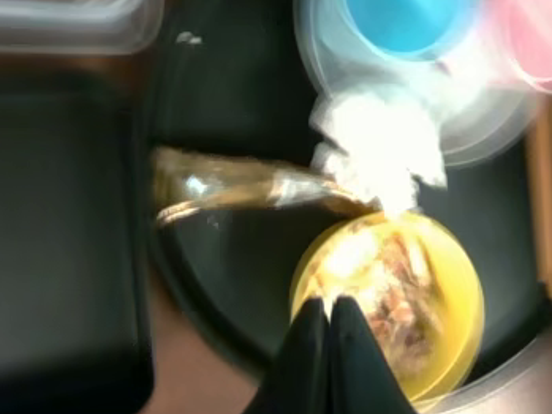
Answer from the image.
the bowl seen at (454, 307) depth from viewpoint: 315 mm.
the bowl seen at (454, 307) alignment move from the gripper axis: Right by 74 mm, then down by 158 mm.
